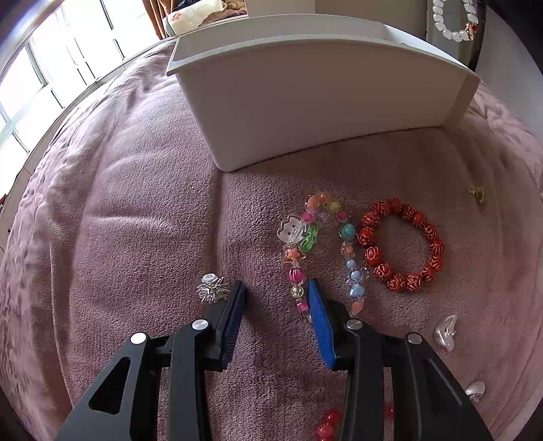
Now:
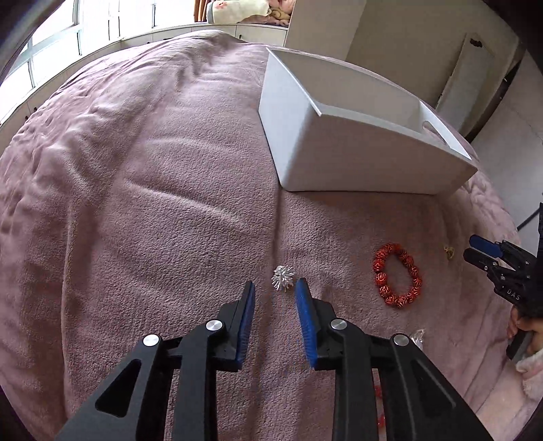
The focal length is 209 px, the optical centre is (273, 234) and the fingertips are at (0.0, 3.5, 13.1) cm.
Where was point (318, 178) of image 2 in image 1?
[251, 145]
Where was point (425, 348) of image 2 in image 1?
[460, 337]
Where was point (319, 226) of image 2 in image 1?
[265, 204]
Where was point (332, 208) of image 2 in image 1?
[283, 176]
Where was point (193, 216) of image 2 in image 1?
[127, 233]
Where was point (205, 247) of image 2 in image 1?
[137, 262]
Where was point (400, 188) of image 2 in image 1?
[383, 125]
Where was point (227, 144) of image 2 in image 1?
[162, 146]
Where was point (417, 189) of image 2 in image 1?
[410, 122]
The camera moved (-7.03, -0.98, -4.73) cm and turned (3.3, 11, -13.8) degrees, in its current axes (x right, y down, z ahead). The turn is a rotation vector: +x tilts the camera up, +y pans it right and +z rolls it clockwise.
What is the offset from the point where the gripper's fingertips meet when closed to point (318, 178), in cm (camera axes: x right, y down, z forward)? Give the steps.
Match in image 1: (251, 145)
Lens distortion: small
Corrected for the turn = (251, 145) rotated by (-3.3, -11, 13.8) degrees = (232, 149)
Parallax in x = 232 − 318 = -86 px
Pixels from centre = 232 − 273 = -41 px
Depth = (focal length × move right − pixels from centre × move ahead) ÷ parallax = (209 × (-7.03) − (-41) × (-4.73)) ÷ (-86) = (-1469.27 − 193.93) ÷ (-86) = -1663.2 ÷ (-86) = 19.3 cm
Right of the camera ≈ 4.3 cm
Down from the camera ≈ -5.4 cm
Offset = (right, down, depth) − fingertips = (4.3, -5.4, 19.3) − (0.0, 3.5, 13.1) = (4.3, -8.9, 6.2) cm
Between the fingers? no
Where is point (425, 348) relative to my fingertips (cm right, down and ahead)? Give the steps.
Match in image 1: (460, 337)
Lens distortion: too large to triangulate
Depth by eye ≈ 16.4 cm
Right of the camera ≈ 17.4 cm
Down from the camera ≈ 13.0 cm
Offset = (right, down, depth) − fingertips = (17.4, 13.0, 16.4) − (0.0, 3.5, 13.1) = (17.4, 9.5, 3.3) cm
Between the fingers? no
